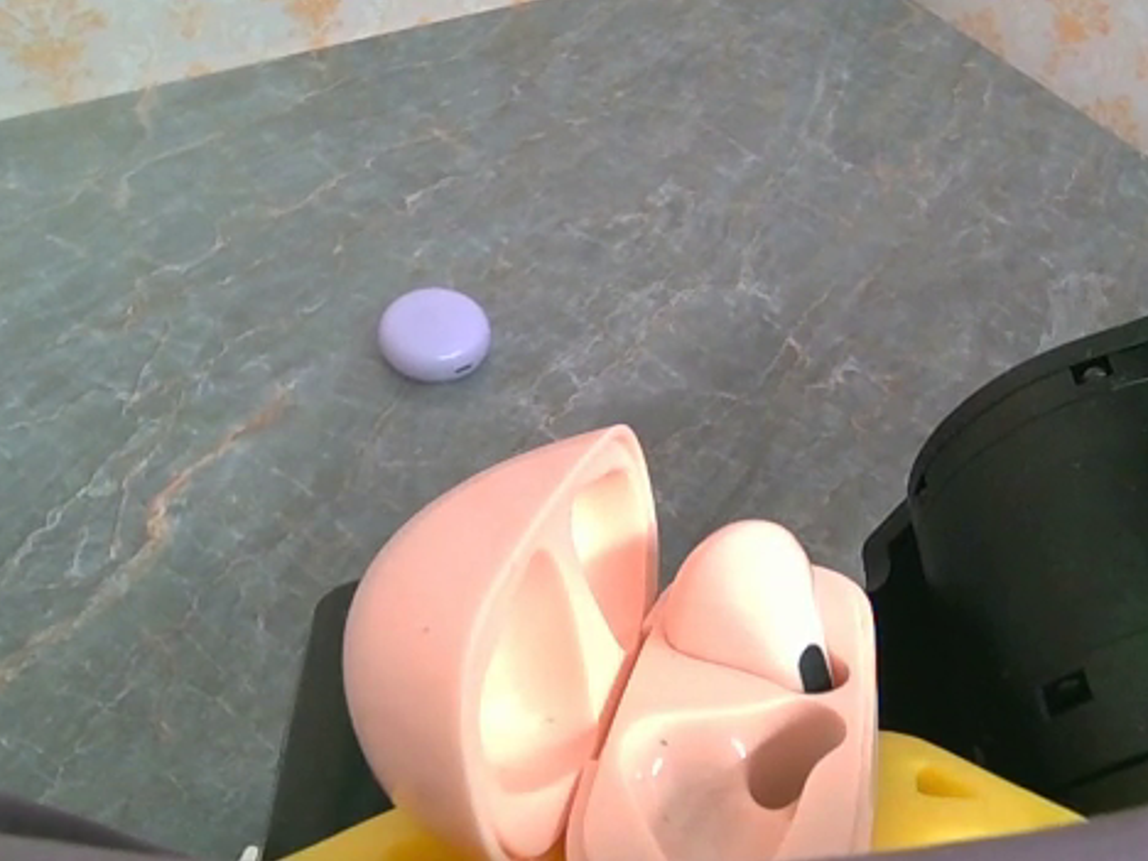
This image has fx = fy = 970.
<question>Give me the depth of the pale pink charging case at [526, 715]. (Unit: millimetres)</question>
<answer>71</answer>
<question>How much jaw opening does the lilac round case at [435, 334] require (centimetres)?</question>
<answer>4.8</answer>
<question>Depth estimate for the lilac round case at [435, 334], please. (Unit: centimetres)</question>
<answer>43.2</answer>
